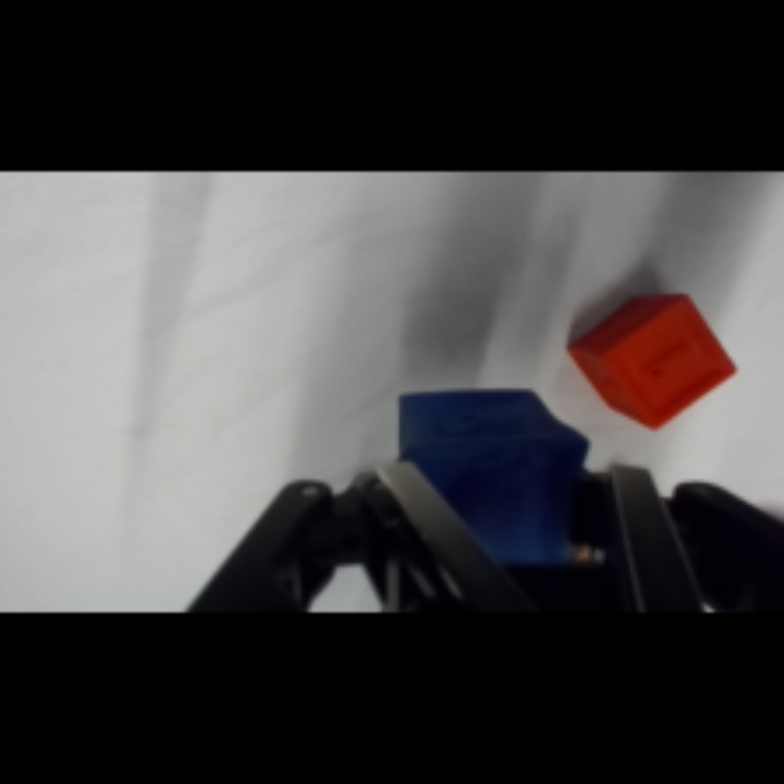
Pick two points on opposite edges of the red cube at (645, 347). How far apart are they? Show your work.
Actual size ≈ 8.2 cm
Edges: (610, 299), (686, 404)
Size in pixels = √((686 - 610)² + (404 - 299)²) = 130 px
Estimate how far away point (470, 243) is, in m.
0.270
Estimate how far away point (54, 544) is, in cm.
31.9
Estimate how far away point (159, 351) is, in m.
0.287
